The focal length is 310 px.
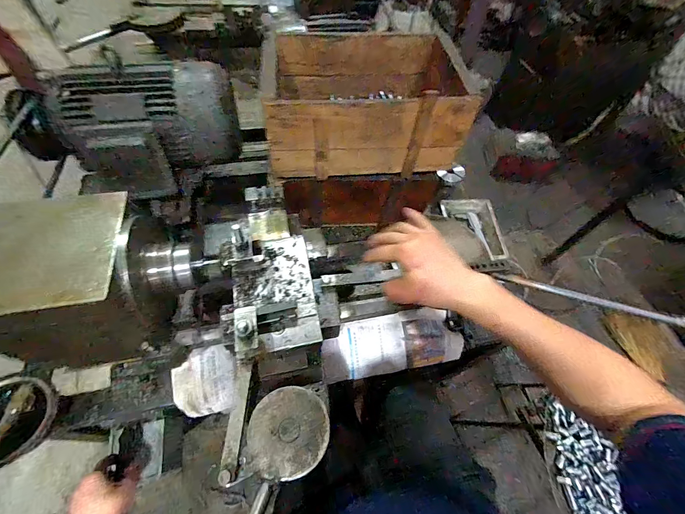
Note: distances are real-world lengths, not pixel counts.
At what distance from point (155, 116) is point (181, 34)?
72.3 cm

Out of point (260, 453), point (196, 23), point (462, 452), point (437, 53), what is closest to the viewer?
point (260, 453)

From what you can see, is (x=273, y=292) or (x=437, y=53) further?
(x=437, y=53)

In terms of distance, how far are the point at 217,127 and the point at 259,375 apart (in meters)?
0.473

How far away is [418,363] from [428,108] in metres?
0.465

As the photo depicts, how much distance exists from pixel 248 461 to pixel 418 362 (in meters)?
0.361

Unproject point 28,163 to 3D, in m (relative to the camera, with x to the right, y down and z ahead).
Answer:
(-0.580, -0.172, 0.579)

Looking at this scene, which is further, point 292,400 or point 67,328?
point 67,328

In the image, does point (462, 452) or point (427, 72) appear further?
point (427, 72)

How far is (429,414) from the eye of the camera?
57.2 cm

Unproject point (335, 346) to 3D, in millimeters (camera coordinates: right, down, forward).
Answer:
(-13, 169, 595)

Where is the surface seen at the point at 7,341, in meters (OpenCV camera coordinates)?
(-0.505, 0.127, 0.471)

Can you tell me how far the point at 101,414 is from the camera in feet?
1.787

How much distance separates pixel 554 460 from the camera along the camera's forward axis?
59.1 cm

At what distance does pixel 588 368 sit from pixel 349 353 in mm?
371

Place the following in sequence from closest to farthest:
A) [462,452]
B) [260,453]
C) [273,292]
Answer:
[260,453]
[273,292]
[462,452]

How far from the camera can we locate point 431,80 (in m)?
0.684

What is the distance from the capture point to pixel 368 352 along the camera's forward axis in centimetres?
60.3

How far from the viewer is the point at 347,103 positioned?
497 mm

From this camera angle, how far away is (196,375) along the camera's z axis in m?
0.563

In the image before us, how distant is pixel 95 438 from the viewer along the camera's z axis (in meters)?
0.548

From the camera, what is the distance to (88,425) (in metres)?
0.534

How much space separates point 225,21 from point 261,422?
120.8cm
